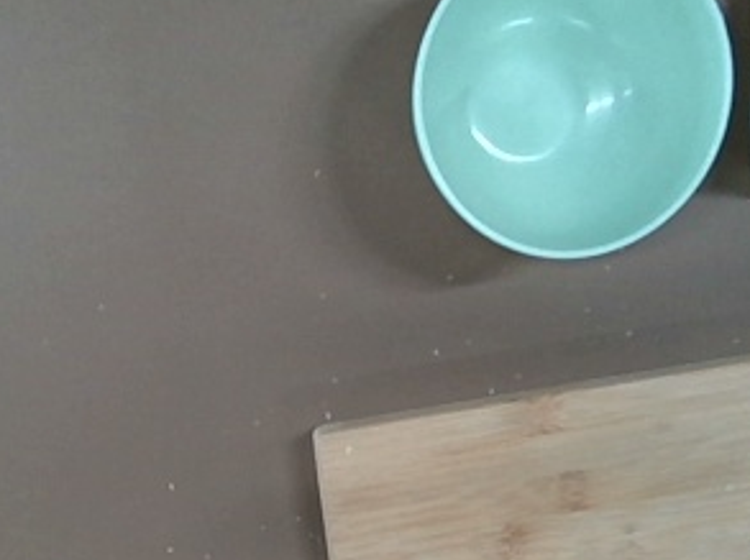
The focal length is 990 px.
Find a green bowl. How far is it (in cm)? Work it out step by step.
Location: (577, 57)
Endpoints: (415, 88), (730, 88)
Apparent size = 730 − 415 = 315 px
Physical size ≈ 11.5 cm
Depth = focal length × physical size / apparent size = 990 × 11.5 / 315 = 36.1 cm
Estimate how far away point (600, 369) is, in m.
0.439
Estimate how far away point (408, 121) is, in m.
0.410
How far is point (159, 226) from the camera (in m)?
0.412
